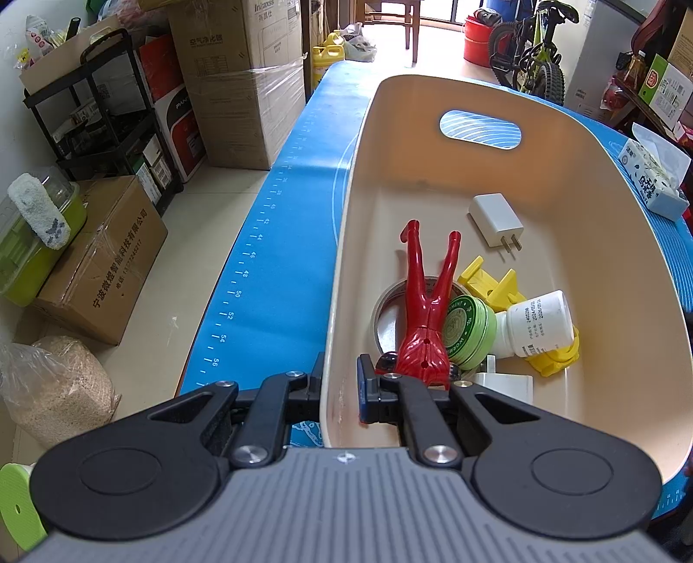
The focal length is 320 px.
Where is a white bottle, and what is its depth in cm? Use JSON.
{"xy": [542, 325], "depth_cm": 17.9}
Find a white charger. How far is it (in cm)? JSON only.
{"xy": [496, 219], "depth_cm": 26.7}
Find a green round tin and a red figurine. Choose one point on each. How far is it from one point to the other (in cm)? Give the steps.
Green round tin: at (470, 331), depth ≈ 18.9 cm
Red figurine: at (426, 311), depth ≈ 19.5 cm
Difference across the image ≈ 3.0 cm
Depth difference = 19.5 − 18.9 = 0.6 cm
Distance = √(difference across the image² + depth difference²) = √(3.0² + 0.6²) = 3.1 cm
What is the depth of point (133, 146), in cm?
71.8
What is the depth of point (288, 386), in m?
0.091
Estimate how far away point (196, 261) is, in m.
0.822
